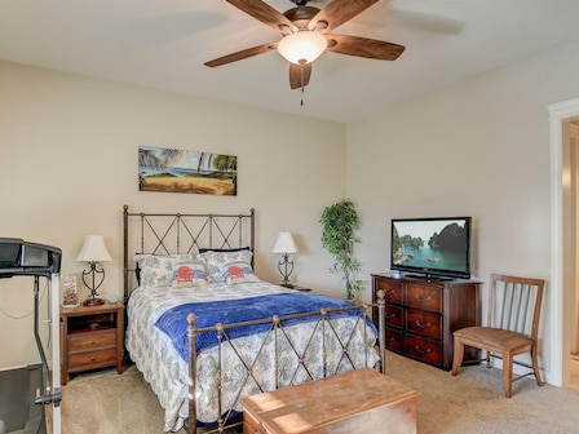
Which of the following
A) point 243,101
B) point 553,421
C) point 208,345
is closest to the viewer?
point 208,345

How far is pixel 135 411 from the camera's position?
2822 millimetres

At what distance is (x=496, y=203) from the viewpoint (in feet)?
13.5

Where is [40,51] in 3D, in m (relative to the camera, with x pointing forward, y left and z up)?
(3.35, 2.29, 1.52)

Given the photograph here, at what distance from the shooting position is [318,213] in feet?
18.6

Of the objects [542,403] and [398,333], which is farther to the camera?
[398,333]

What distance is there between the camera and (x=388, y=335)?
4.53 meters

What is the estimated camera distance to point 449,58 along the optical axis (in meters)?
3.81

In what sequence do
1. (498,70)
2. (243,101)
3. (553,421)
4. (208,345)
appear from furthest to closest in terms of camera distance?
(243,101), (498,70), (553,421), (208,345)

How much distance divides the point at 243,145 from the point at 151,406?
3.28 meters

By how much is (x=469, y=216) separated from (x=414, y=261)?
2.53 feet

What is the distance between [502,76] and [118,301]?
4594mm

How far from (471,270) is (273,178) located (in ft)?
8.72

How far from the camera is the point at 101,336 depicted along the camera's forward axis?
3.49 m

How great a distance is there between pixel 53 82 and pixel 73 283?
2.10 metres

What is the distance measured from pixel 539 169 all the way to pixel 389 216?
5.95 ft

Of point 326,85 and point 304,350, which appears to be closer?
point 304,350

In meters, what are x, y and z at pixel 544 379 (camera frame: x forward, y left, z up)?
(3.65, -2.36, -1.51)

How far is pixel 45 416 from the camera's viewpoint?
8.50 feet

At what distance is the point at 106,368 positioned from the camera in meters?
3.68

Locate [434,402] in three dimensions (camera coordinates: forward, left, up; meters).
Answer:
(3.12, -1.18, -1.52)

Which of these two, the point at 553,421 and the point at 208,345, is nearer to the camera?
the point at 208,345

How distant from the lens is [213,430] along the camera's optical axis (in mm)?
2375
